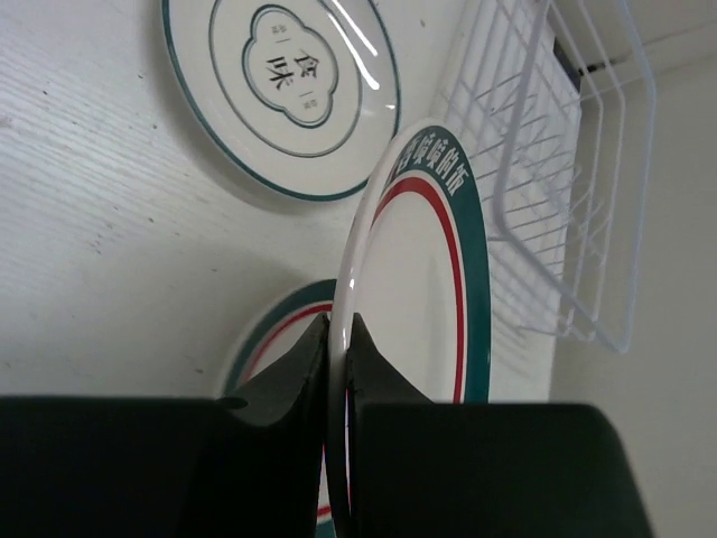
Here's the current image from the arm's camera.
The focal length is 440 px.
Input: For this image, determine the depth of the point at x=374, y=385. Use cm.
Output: 8.7 centimeters
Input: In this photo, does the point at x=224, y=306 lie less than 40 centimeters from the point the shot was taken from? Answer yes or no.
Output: Yes
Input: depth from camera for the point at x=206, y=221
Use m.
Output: 0.282 meters
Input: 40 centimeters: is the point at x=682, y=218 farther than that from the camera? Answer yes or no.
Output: Yes
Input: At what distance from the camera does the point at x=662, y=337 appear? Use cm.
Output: 58.8 centimeters
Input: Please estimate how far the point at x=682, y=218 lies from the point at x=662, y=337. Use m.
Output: 0.178 meters
